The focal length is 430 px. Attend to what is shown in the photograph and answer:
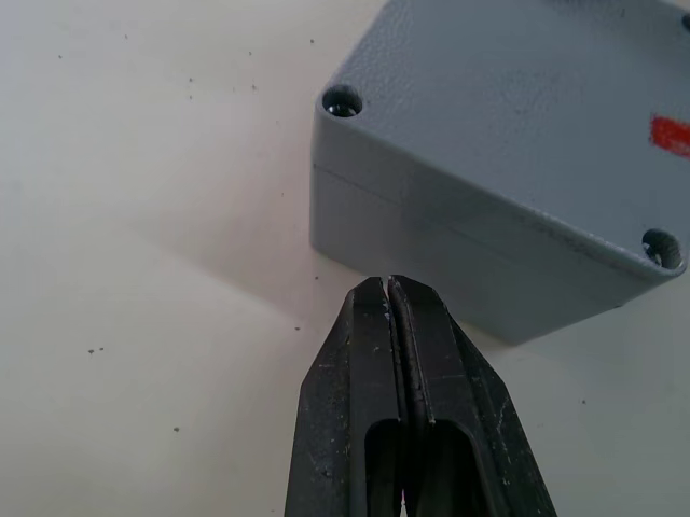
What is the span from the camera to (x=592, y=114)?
8.4cm

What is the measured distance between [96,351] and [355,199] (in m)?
0.08

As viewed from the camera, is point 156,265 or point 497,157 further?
point 156,265

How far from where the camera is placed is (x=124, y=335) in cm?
11.3

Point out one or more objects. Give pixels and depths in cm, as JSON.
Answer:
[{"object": "lid", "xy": [518, 97], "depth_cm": 8.4}]

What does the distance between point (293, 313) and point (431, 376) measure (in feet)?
0.20

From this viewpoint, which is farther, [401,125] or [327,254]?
[327,254]

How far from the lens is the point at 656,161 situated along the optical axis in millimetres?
81

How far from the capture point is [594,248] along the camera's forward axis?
73 millimetres

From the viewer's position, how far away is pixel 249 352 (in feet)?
0.37

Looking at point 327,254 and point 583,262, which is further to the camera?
point 327,254

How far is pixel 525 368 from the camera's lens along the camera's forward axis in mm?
118

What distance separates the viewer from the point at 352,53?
8.3 cm

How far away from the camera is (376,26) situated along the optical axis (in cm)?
8.7

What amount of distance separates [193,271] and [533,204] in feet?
0.29

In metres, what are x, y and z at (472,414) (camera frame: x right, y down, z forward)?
(0.018, 0.022, 0.058)

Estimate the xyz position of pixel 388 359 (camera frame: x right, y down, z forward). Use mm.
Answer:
(7, 16, 65)

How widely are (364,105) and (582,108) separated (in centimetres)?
4.5
